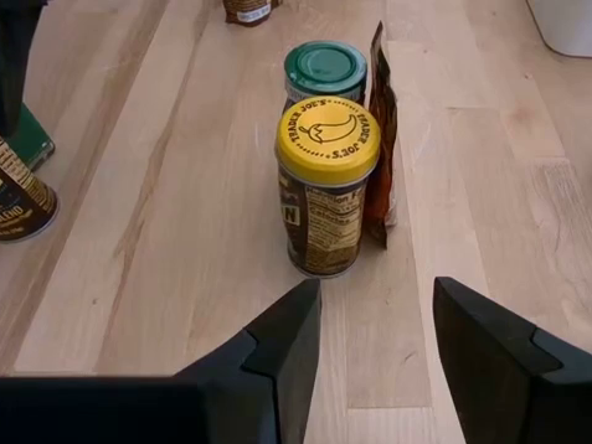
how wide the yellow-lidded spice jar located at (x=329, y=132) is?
0.043 meters.
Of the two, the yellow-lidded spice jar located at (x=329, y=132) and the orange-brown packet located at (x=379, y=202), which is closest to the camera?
The yellow-lidded spice jar.
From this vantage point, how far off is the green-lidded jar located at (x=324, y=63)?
0.213 meters.
